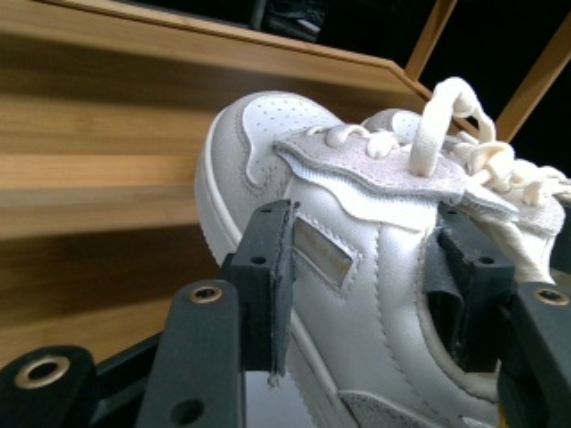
1. Give the depth of point [486, 211] relative to the camera.
The distance from the camera to point [486, 211] is 91 millimetres.
2. how far is it point [379, 380] to point [211, 312]
The straight-line distance between point [379, 380] and point [211, 312] is 41 millimetres.
3. Judge whether point [264, 61] lies more than 600 millimetres away from the camera. Return a boolean.
false
